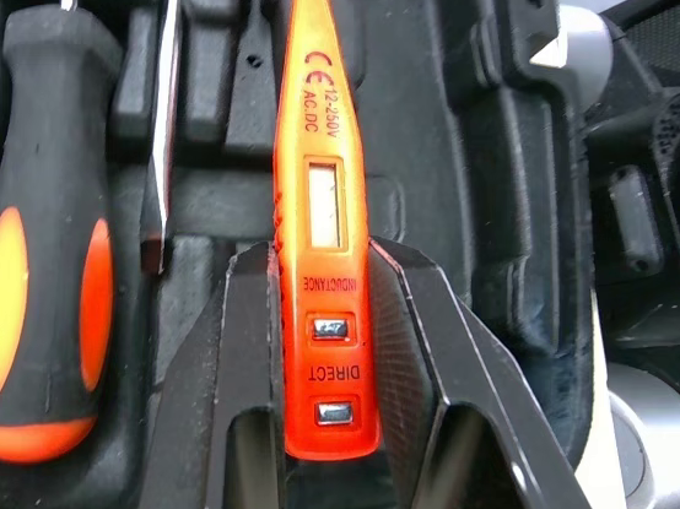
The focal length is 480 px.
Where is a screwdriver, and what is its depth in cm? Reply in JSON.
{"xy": [37, 321], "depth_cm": 8.3}
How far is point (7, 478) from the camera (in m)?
0.092
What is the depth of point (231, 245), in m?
0.114
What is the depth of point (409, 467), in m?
0.066
